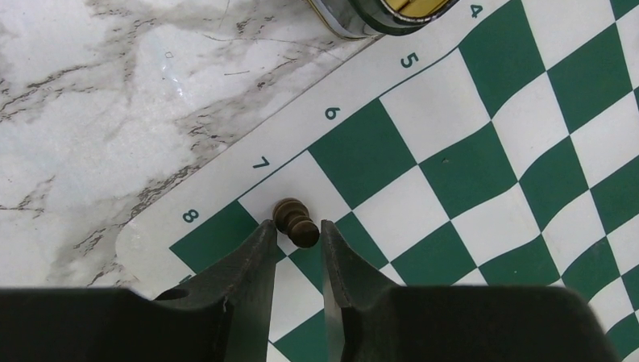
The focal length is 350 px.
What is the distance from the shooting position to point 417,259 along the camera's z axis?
180mm

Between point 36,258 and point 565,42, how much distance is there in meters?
0.248

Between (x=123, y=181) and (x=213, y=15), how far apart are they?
74 millimetres

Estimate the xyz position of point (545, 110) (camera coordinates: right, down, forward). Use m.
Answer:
(0.107, -0.033, 0.166)

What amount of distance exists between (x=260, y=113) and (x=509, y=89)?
0.367 feet

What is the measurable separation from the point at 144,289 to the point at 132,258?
0.056 ft

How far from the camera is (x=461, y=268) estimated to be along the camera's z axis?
7.38 inches

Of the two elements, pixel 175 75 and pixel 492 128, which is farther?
pixel 492 128

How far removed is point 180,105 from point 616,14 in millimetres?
194

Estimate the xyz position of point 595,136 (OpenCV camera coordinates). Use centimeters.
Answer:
(14.0, -2.2, 17.7)

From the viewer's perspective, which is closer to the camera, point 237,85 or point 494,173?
point 237,85

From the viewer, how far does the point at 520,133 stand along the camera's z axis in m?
0.166

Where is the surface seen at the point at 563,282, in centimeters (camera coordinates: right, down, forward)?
(14.4, 6.0, 20.6)

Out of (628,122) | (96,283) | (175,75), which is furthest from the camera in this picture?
(628,122)

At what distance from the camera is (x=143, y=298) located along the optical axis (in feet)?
0.134

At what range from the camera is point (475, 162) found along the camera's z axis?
166 millimetres

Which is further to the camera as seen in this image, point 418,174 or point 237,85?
point 418,174

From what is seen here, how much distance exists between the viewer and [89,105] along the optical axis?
0.128m

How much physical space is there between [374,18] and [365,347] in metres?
0.080

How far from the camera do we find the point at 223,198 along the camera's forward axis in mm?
149

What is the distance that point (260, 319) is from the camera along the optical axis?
0.108 m

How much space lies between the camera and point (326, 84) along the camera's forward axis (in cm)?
14.2

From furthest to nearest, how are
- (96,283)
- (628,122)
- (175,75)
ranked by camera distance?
(628,122) → (96,283) → (175,75)
